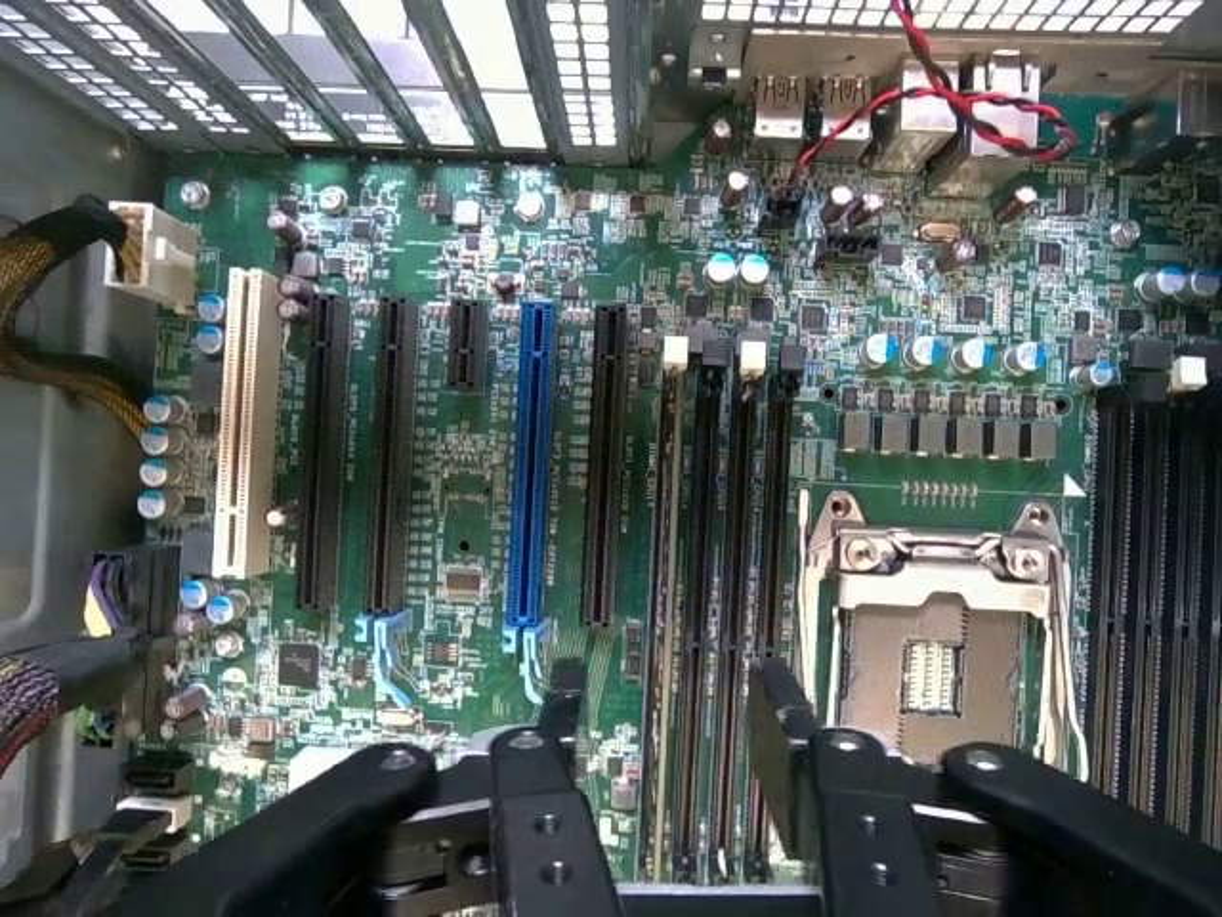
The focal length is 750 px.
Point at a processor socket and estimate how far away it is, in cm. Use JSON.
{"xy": [936, 610], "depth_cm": 21.0}
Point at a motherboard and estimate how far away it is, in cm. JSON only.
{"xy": [652, 425], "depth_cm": 21.5}
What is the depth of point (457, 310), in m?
0.211
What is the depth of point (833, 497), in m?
0.213
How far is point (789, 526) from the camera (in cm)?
21.3
